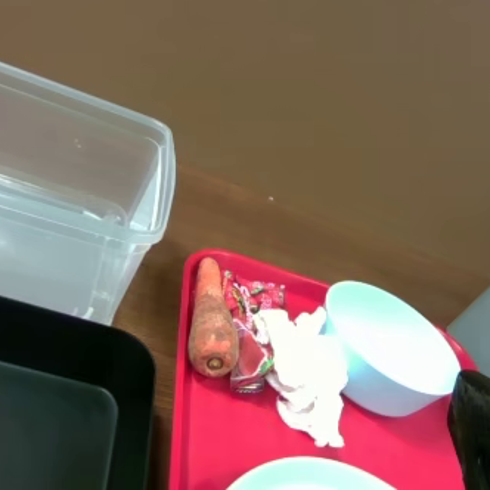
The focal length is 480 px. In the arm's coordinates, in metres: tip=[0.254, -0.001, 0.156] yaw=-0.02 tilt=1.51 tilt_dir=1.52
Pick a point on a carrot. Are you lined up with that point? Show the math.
Carrot: at (213, 321)
Spot straight below the gripper: below the picture
Offset right in the picture: about 0.051 m
Offset up in the picture: about 0.186 m
Picture right, in the arm's axes = (cos(yaw), sin(yaw)) = (cos(-0.02), sin(-0.02)) = (1.000, -0.020)
Picture up, in the arm's axes = (-sin(yaw), cos(yaw)) = (0.020, 1.000)
Move = offset right * picture right + offset up * picture up = 0.051 * (1.000, -0.020) + 0.186 * (0.020, 1.000) = (0.055, 0.185) m
New position = tip + move = (0.254, -0.001) + (0.055, 0.185) = (0.309, 0.184) m
Length of the move = sqrt(0.055^2 + 0.185^2) = 0.193 m
Lined up (within 0.02 m)? 0.193 >= 0.02, so no
